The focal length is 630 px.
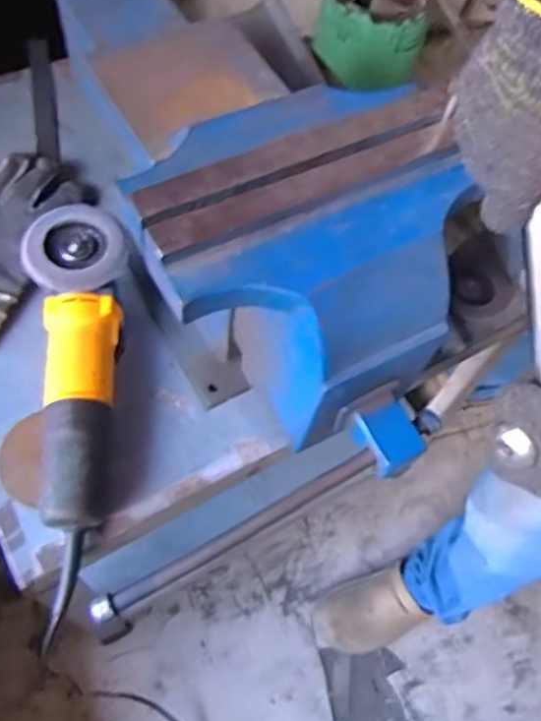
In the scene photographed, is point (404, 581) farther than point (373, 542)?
No

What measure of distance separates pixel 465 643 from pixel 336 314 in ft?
2.775

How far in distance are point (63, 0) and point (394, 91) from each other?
0.370 m

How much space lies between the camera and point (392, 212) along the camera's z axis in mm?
432

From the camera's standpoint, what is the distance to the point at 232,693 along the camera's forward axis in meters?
0.971

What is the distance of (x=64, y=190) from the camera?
698mm

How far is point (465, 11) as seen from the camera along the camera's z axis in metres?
1.607

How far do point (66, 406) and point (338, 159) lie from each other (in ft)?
0.985

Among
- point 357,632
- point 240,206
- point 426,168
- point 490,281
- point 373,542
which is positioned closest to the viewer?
point 240,206

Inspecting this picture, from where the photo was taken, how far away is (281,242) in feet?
1.351

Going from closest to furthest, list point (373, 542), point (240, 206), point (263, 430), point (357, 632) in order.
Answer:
point (240, 206) < point (263, 430) < point (357, 632) < point (373, 542)

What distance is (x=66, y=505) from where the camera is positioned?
1.650ft

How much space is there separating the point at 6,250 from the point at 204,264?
1.145ft

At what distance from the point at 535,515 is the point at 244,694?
1.904 feet

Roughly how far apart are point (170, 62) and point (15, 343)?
0.305m

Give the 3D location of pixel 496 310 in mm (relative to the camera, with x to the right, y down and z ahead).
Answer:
(249, -55, 694)

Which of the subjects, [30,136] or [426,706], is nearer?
[30,136]

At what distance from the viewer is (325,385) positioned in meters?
0.439

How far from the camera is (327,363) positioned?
1.403ft

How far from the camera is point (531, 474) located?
457 millimetres

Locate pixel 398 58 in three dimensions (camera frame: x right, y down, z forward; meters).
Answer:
(0.276, -0.650, 1.350)

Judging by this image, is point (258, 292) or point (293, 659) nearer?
point (258, 292)

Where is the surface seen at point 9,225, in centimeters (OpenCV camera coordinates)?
(-27.6, -14.3, 66.5)
